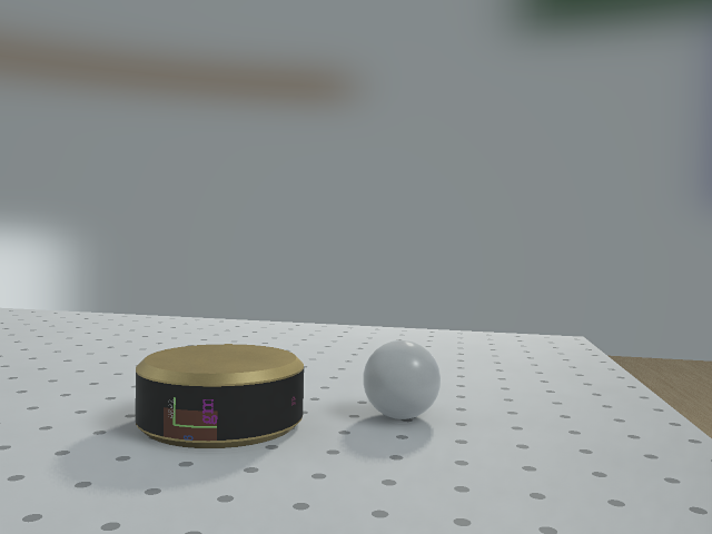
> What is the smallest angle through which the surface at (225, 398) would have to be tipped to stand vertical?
roughly 0 deg
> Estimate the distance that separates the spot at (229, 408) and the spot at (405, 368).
roughly 9.3 centimetres
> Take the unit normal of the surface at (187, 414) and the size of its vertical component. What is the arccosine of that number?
roughly 90 deg
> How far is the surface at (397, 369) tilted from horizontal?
roughly 64 deg
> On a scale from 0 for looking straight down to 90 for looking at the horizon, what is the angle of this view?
roughly 87 deg
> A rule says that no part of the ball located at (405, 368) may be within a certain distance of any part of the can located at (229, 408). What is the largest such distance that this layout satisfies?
roughly 3.3 centimetres
